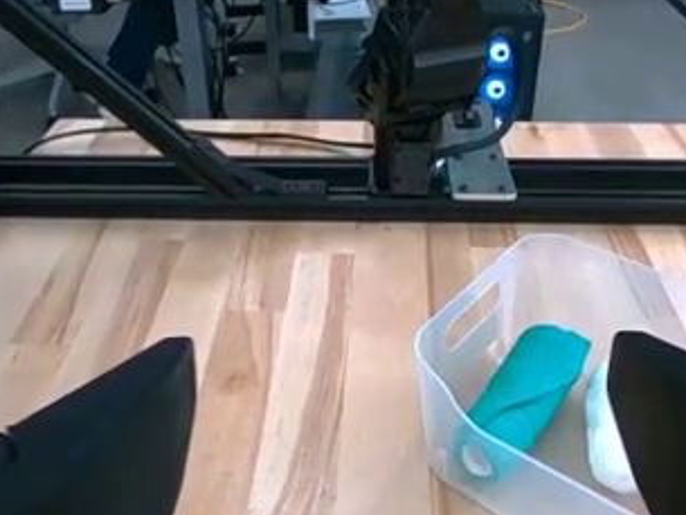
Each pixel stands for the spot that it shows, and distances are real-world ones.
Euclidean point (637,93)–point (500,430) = 2795 mm
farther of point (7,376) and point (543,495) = point (7,376)
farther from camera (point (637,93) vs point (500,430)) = point (637,93)
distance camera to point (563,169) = 610 mm
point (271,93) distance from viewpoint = 2586 mm
